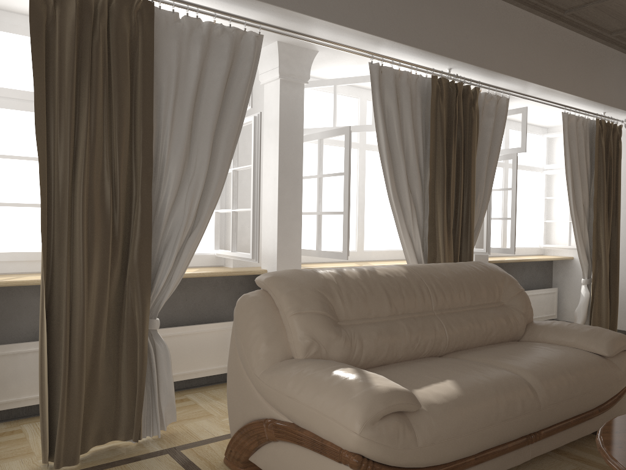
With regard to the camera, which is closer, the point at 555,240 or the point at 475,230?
the point at 475,230

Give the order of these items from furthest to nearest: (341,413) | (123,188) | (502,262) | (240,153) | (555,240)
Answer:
(555,240)
(502,262)
(240,153)
(123,188)
(341,413)

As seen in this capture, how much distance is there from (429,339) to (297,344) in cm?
76

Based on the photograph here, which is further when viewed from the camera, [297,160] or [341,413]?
[297,160]

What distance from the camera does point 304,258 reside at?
14.3 feet

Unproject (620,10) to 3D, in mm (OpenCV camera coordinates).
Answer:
(2503, -1825, 4417)

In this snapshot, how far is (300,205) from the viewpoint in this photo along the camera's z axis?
147 inches

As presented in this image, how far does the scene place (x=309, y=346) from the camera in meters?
2.33

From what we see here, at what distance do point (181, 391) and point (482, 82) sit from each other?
3164 millimetres

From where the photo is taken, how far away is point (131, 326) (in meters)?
2.67

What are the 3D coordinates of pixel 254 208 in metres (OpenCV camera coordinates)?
(-0.36, -0.16, 3.30)

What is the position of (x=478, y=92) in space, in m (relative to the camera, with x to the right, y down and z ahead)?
(1.28, -1.10, 4.19)

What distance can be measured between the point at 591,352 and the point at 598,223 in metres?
2.84

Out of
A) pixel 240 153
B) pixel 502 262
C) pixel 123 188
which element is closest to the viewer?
pixel 123 188

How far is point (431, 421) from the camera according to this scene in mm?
1990

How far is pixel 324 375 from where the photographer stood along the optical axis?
80.7 inches

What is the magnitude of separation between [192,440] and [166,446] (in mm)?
137

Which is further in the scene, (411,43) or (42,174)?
(411,43)

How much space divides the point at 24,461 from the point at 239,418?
1.03 metres

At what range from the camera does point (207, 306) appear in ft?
12.3

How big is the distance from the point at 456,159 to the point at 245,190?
5.26 ft

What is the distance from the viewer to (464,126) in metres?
4.12

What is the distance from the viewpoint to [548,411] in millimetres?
2415
